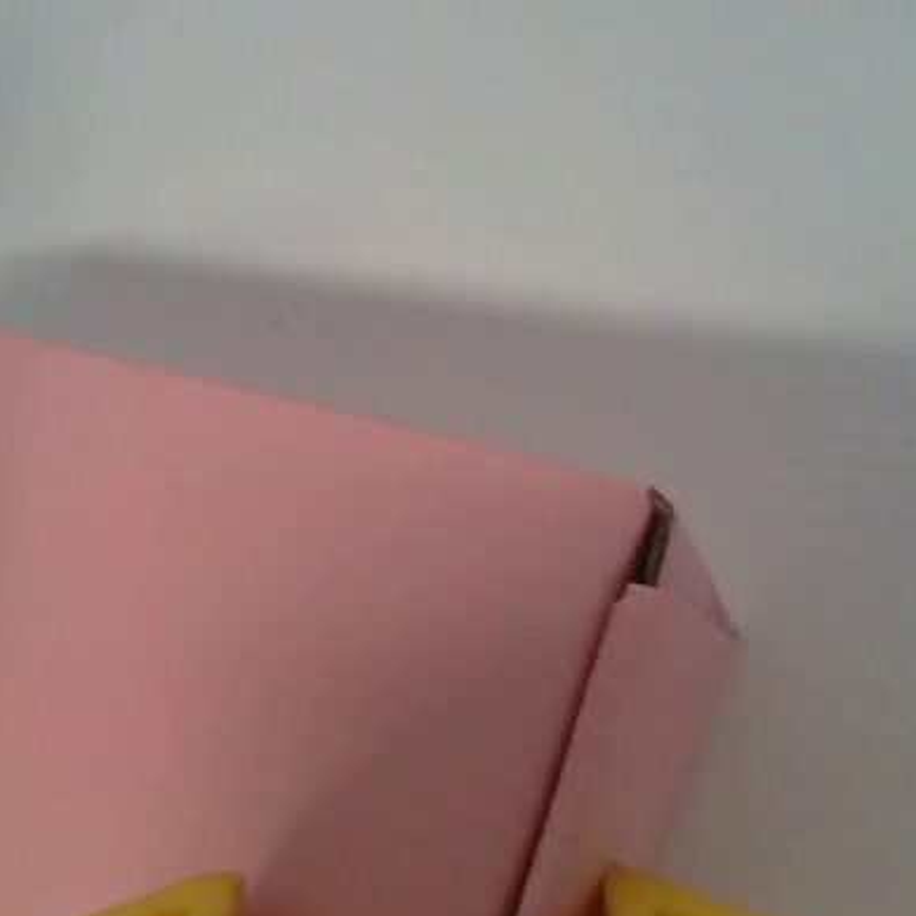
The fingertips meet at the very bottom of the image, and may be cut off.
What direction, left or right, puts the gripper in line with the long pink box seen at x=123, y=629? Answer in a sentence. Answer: Compared with the jaws, the long pink box is off to the left.
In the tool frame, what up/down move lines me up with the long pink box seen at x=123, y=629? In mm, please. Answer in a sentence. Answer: In gripper coordinates, the vertical correction needed to align with the long pink box seen at x=123, y=629 is 21 mm up.
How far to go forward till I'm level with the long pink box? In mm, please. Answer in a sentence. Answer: To be level with the long pink box, the gripper must still advance 22 mm.
